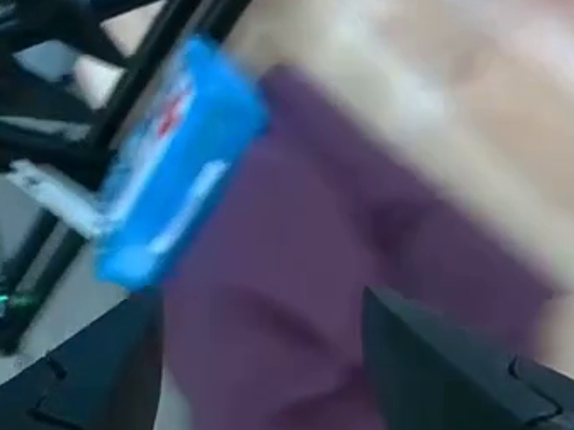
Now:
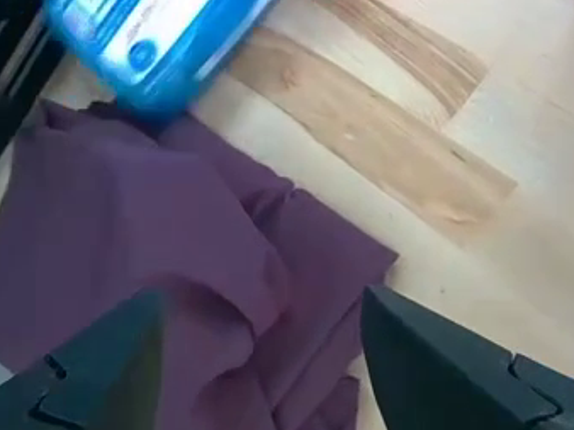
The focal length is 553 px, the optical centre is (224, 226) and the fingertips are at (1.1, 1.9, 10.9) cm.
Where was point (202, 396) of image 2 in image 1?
[286, 411]
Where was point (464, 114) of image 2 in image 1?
out of view
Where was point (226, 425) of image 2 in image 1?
out of view
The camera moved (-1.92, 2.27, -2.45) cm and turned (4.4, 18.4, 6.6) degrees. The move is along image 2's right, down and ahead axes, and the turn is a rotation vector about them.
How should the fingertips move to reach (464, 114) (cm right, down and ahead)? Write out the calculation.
Match in image 1: out of view, so can't triangulate
Depth ≈ 29.6 cm
Right of the camera = (x - centre x) * depth / focal length = (464 - 224) * 29.6 / 553 = 12.8 cm
Down from the camera = (y - centre y) * depth / focal length = (114 - 226) * 29.6 / 553 = -6.0 cm
From the fingertips = (right, down, depth) - fingertips = (12.8, -6.0, 29.6) - (1.1, 1.9, 10.9) = (11.7, -7.9, 18.7) cm
Between the fingers? no
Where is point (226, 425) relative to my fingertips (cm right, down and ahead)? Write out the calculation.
Match in image 1: out of view, so can't triangulate
Depth ≈ 26.6 cm
Right of the camera = (x - centre x) * depth / focal length = (226 - 224) * 26.6 / 553 = 0.1 cm
Down from the camera = (y - centre y) * depth / focal length = (425 - 226) * 26.6 / 553 = 9.6 cm
From the fingertips = (right, down, depth) - fingertips = (0.1, 9.6, 26.6) - (1.1, 1.9, 10.9) = (-1.0, 7.7, 15.7) cm
Between the fingers? no
